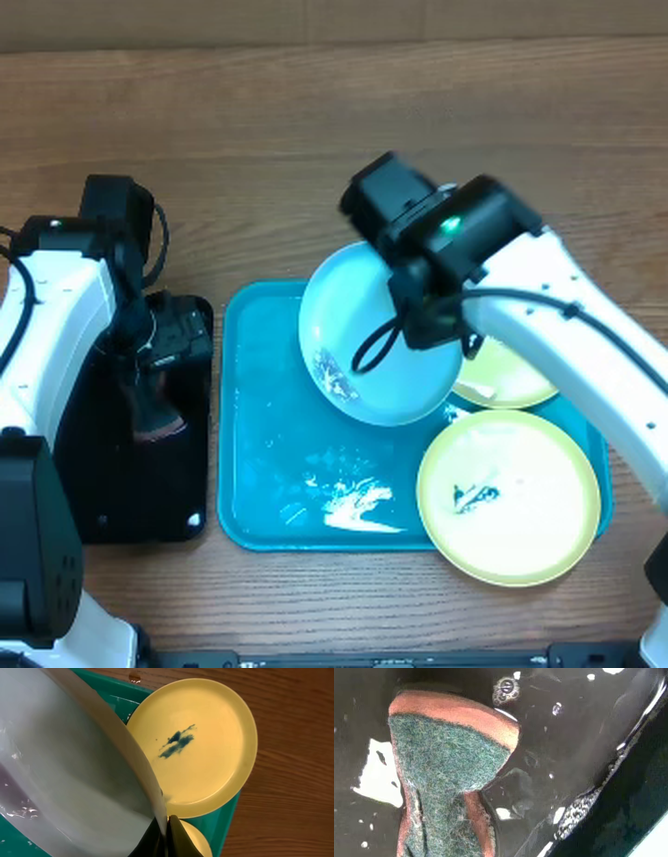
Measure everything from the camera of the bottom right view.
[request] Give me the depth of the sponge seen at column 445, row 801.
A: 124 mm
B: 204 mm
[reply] A
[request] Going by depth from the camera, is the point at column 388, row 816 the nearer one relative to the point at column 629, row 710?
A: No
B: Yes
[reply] A
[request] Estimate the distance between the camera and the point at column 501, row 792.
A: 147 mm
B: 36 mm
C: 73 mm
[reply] A
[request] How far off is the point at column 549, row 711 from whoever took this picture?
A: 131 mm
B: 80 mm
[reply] A
